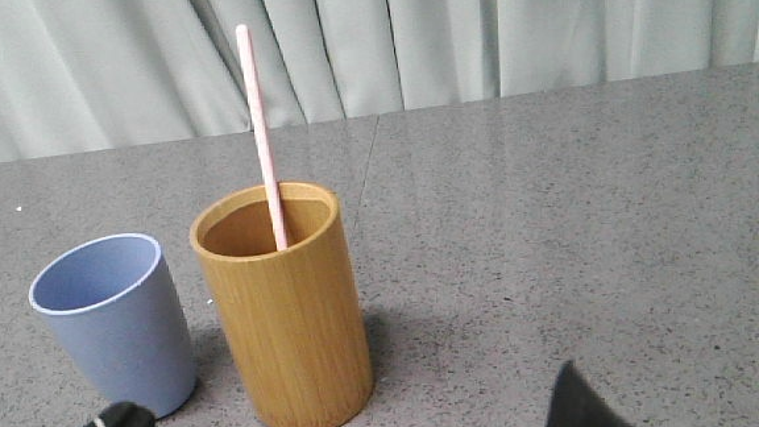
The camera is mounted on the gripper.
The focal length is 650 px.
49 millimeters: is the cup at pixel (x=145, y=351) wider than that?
Yes
